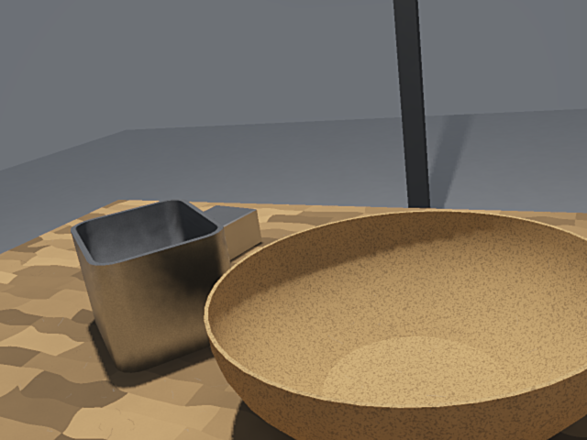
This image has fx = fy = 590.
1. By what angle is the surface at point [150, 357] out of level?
90 degrees
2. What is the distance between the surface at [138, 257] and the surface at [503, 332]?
19.2 centimetres
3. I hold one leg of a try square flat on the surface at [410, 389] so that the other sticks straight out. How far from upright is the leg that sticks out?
0 degrees
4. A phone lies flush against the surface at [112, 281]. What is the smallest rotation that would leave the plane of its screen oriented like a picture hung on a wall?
0 degrees
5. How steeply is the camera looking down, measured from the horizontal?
19 degrees
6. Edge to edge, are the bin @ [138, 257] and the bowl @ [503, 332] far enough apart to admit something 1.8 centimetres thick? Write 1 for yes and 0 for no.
1
